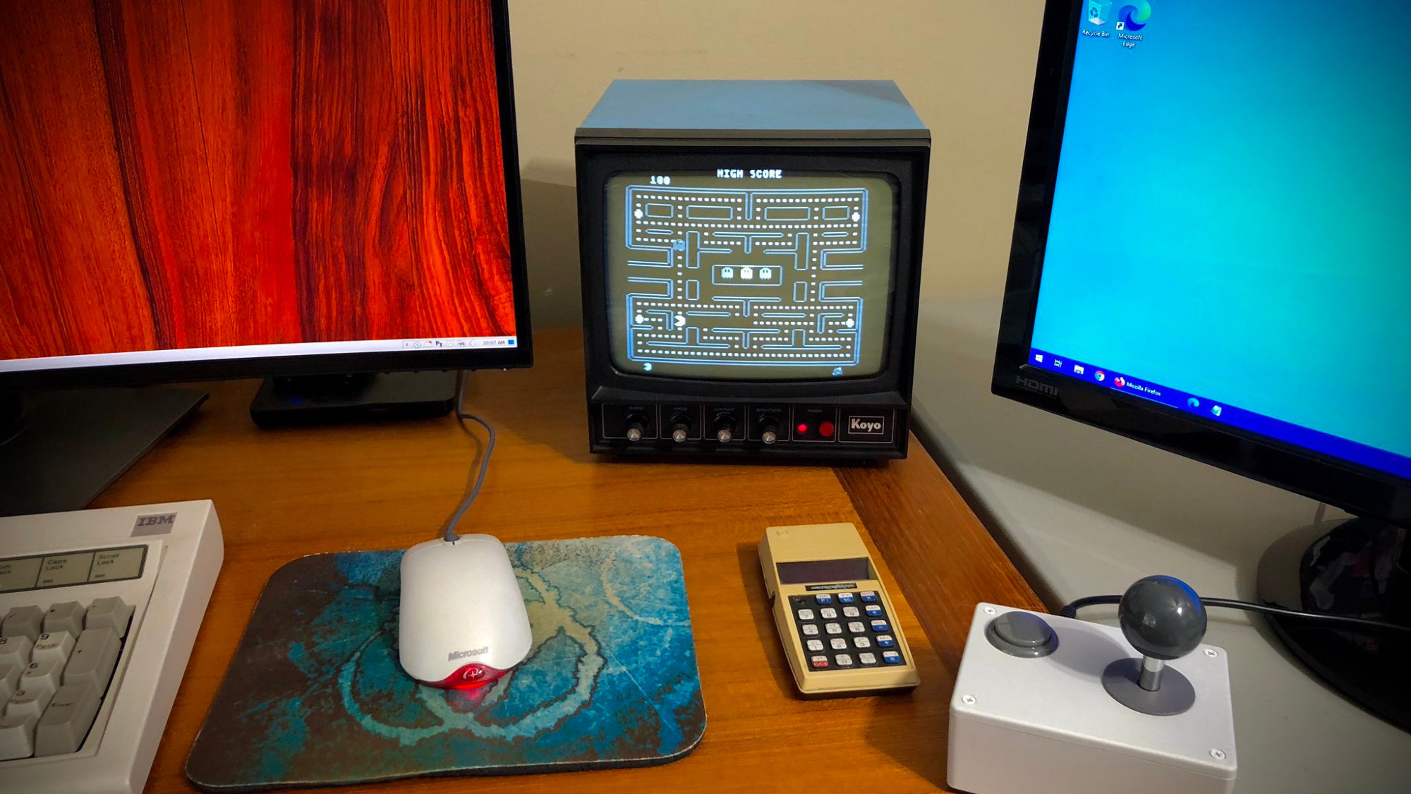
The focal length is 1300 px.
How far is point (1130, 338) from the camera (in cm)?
76.1
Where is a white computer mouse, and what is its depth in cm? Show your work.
Pixel: (460, 613)
Edge pixels: (457, 540), (464, 687)
Apparent span = sqrt((464 - 457)**2 + (687 - 540)**2) = 147 px
Real span ~ 7.8 cm
Distance from the camera = focal length * real span / apparent span = 1300 * 7.8 / 147 = 69.0 cm
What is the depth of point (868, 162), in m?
0.816
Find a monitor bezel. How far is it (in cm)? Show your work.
Pixel: (746, 160)
Edge pixels: (580, 253), (918, 262)
Apparent span = sqrt((918 - 580)**2 + (262 - 253)**2) = 338 px
Real span ~ 21.7 cm
Distance from the camera = focal length * real span / apparent span = 1300 * 21.7 / 338 = 83.5 cm
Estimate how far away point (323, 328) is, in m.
0.862
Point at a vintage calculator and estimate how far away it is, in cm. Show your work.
Pixel: (832, 612)
Edge pixels: (787, 527), (875, 692)
Apparent span = sqrt((875 - 787)**2 + (692 - 527)**2) = 187 px
Real span ~ 10.4 cm
Distance from the camera = focal length * real span / apparent span = 1300 * 10.4 / 187 = 72.3 cm
